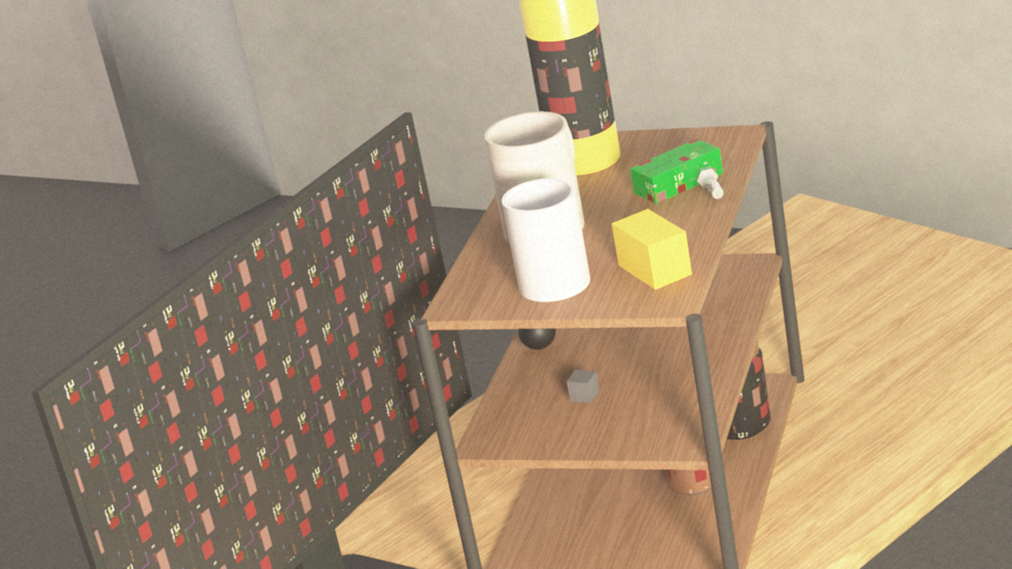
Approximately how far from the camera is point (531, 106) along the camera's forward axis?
443.9 centimetres

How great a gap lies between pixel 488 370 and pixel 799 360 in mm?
1787

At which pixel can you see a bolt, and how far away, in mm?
[710,181], 1988 mm

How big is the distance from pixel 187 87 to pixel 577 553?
284.3 cm

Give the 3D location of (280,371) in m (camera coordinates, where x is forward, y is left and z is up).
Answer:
(1.847, 0.207, -0.080)

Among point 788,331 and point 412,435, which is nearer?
point 412,435

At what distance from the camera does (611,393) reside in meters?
1.995

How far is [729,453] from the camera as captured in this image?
2143mm

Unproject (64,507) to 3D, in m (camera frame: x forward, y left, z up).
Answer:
(3.816, 0.835, -0.423)

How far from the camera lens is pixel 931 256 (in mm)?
2461

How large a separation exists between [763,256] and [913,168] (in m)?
1.973

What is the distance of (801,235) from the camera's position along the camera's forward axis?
101.07 inches

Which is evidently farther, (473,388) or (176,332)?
(473,388)

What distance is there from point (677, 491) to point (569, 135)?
0.389 metres

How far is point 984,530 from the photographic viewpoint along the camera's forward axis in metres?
3.263

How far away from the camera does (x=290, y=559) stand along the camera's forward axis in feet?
6.211

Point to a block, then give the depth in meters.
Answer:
(582,385), 1.979 meters

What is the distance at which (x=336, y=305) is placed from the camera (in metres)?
1.906
